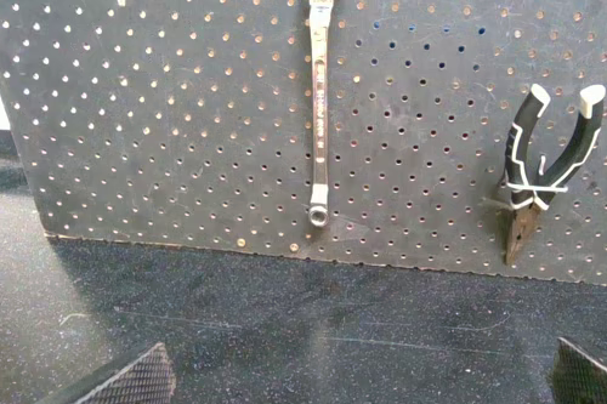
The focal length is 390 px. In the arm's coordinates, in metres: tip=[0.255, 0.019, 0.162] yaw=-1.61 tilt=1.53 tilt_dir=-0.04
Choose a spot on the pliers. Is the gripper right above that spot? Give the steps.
Pliers: pixel (535, 188)
Spot straight below the gripper: below the picture
Gap right in the picture ≈ 0.130 m
Gap up in the picture ≈ 0.214 m
Picture right, in the arm's axes = (cos(yaw), sin(yaw)) = (cos(-1.61), sin(-1.61)) = (-0.039, -0.999)
Picture up, in the arm's axes = (-sin(yaw), cos(yaw)) = (0.999, -0.039)
Move = gap right · picture right + gap up · picture up = 0.130 · (-0.039, -0.999) + 0.214 · (0.999, -0.039) = (0.209, -0.138) m
Target = tip + move = (0.255, 0.019) + (0.209, -0.138) = (0.464, -0.119) m
Distance to move = √(0.209² + (-0.138)²) = 0.250 m
Lined up (within 0.02 m)? 0.250 ≥ 0.02, so no
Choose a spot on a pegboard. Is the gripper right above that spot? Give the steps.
Pegboard: pixel (155, 89)
Spot straight below the gripper: below the picture
Gap right in the picture ≈ -0.182 m
Gap up in the picture ≈ 0.263 m
Picture right, in the arm's axes = (cos(yaw), sin(yaw)) = (cos(-1.61), sin(-1.61)) = (-0.039, -0.999)
Picture up, in the arm's axes = (-sin(yaw), cos(yaw)) = (0.999, -0.039)
Move = gap right · picture right + gap up · picture up = -0.182 · (-0.039, -0.999) + 0.263 · (0.999, -0.039) = (0.270, 0.172) m
Target = tip + move = (0.255, 0.019) + (0.270, 0.172) = (0.525, 0.191) m
Distance to move = √(0.270² + 0.172²) = 0.320 m
Lined up (within 0.02 m)? 0.320 ≥ 0.02, so no
